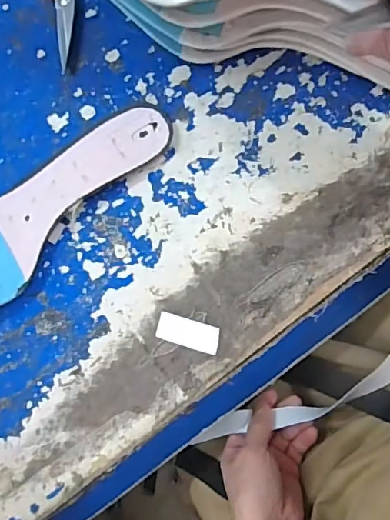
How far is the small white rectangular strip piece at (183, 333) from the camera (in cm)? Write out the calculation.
Endpoints: (157, 323), (219, 342)
True size ≈ 4.7 cm
Size in the image = √((219 − 157)² + (342 − 323)²) = 65 px
Focal length ≈ 490 px
Distance from the camera = focal length × true size / size in the image = 490 × 4.7 / 65 = 35.4 cm
